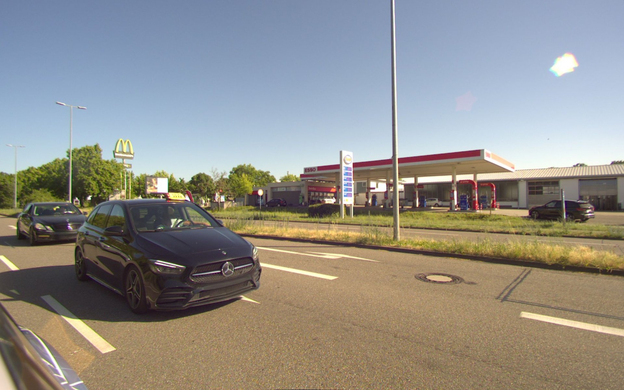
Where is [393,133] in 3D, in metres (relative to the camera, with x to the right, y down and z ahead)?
(2.61, -1.80, 9.86)

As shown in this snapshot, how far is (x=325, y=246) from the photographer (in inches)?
400

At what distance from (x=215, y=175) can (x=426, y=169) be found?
28.5 metres

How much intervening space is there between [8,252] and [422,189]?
148ft

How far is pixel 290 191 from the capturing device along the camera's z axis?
57.4 metres

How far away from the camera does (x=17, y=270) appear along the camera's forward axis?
23.7 feet

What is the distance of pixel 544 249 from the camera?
23.9 ft

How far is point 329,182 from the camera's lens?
6130 centimetres

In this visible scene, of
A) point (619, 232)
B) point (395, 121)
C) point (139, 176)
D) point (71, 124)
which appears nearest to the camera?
point (395, 121)

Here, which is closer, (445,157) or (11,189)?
(445,157)

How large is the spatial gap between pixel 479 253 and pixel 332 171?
35.1 meters

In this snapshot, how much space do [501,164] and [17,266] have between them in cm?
4117

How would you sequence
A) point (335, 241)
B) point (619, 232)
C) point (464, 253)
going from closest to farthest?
point (464, 253), point (335, 241), point (619, 232)

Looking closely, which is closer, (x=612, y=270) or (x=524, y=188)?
(x=612, y=270)

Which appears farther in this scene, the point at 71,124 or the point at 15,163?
the point at 15,163

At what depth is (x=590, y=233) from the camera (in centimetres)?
1659

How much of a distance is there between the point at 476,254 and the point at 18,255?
487 inches

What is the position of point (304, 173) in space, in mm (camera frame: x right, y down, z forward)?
(-373, -2813, 45896)

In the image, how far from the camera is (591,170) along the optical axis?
46.7 meters

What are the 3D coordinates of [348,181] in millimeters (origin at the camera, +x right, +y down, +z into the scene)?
(4050, -1195, 31930)

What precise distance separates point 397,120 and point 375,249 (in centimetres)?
392

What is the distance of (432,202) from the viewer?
178 ft

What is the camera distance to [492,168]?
3923cm
